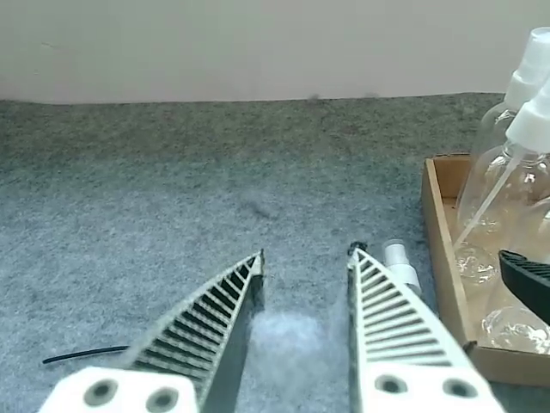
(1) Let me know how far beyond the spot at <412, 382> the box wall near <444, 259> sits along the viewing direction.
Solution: Taking the spot at <412, 382> as the reference, the box wall near <444, 259> is farther away by 162 mm.
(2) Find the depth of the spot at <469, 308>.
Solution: The camera sees the spot at <469, 308> at a depth of 246 mm.
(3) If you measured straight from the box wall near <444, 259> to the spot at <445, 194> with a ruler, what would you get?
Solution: The vector from the box wall near <444, 259> to the spot at <445, 194> has a length of 96 mm.
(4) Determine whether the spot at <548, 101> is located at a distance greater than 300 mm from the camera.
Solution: no
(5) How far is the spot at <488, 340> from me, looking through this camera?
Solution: The z-distance from the camera to the spot at <488, 340> is 230 mm.
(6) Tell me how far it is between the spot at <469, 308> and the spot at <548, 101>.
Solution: The vector from the spot at <469, 308> to the spot at <548, 101> has a length of 131 mm.
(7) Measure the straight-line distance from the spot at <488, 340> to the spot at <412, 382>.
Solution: Taking depth into account, the spot at <488, 340> and the spot at <412, 382> are 192 mm apart.
